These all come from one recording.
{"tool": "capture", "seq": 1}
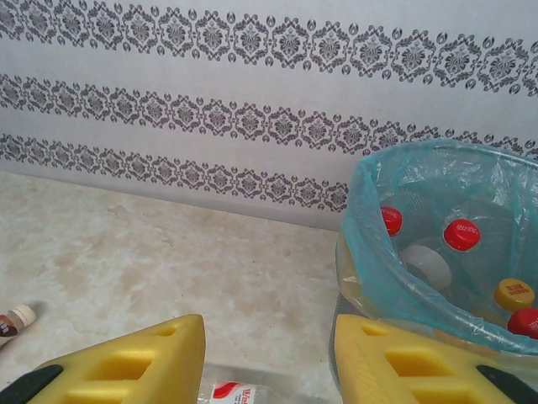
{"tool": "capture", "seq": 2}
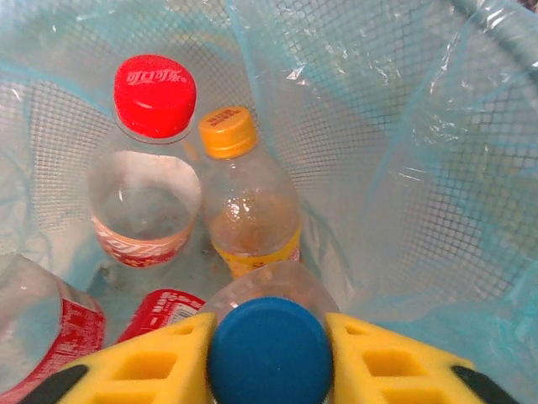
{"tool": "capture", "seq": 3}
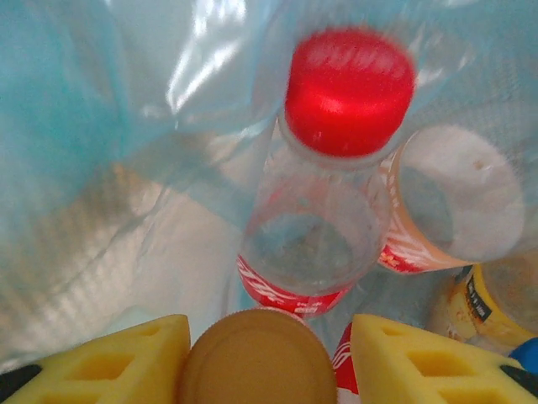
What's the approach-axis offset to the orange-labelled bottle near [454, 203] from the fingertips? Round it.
~5 cm.

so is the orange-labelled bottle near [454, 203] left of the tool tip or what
No.

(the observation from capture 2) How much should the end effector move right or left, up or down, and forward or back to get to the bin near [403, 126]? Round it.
Right by 5 cm, up by 4 cm and forward by 6 cm.

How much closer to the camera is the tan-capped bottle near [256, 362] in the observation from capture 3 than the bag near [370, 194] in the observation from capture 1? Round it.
23 cm.

